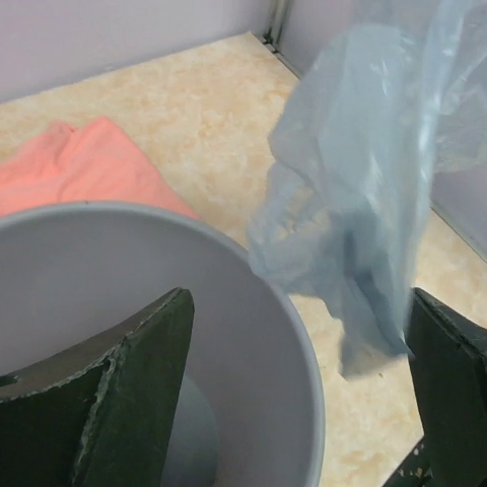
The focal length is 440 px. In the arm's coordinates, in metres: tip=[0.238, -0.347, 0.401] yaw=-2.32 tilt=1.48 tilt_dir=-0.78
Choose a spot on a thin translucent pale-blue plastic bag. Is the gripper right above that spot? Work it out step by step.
Thin translucent pale-blue plastic bag: pixel (370, 112)
Spot straight below the gripper: (296, 300)
Error right in the picture ~ 0.001 m
Error up in the picture ~ 0.022 m
Picture right, in the arm's axes = (cos(yaw), sin(yaw)) = (cos(-2.32), sin(-2.32)) = (-0.681, -0.732)
Picture up, in the arm's axes = (-sin(yaw), cos(yaw)) = (0.732, -0.681)
Move = error right * picture right + error up * picture up = 0.001 * (-0.681, -0.732) + 0.022 * (0.732, -0.681) = (0.015, -0.016) m
New position = tip + move = (0.238, -0.347) + (0.015, -0.016) = (0.253, -0.363) m
Length of the move = sqrt(0.015**2 + (-0.016)**2) = 0.022 m
Lined up (within 0.02 m)? 0.022 >= 0.02, so no
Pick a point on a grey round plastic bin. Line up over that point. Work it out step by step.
Grey round plastic bin: pixel (40, 278)
Spot straight below the gripper: (296, 300)
Error right in the picture ~ -0.134 m
Error up in the picture ~ 0.078 m
Picture right, in the arm's axes = (cos(yaw), sin(yaw)) = (cos(-2.32), sin(-2.32)) = (-0.681, -0.732)
Picture up, in the arm's axes = (-sin(yaw), cos(yaw)) = (0.732, -0.681)
Move = error right * picture right + error up * picture up = -0.134 * (-0.681, -0.732) + 0.078 * (0.732, -0.681) = (0.148, 0.045) m
New position = tip + move = (0.238, -0.347) + (0.148, 0.045) = (0.386, -0.302) m
Length of the move = sqrt(0.148**2 + 0.045**2) = 0.155 m
Lined up already (within 0.02 m)? 0.155 >= 0.02, so no
